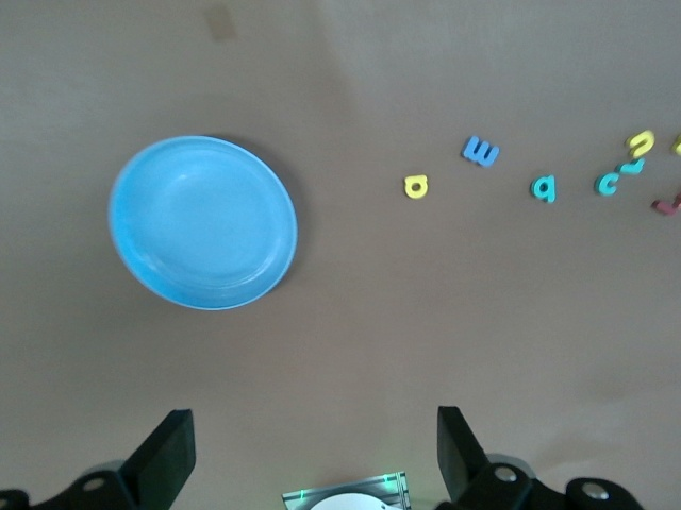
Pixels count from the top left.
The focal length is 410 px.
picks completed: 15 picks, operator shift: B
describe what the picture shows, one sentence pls A round blue plate and some small colorful letter pieces lie on a plain grey-brown surface, with black gripper fingers and a partly visible shiny item at the bottom edge.
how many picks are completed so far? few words 15 picks
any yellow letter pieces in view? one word Yes
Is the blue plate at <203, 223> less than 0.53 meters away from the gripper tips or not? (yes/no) yes
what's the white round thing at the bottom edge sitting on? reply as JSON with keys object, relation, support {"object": "white round thing", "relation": "on", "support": "shiny greenish-silver item"}
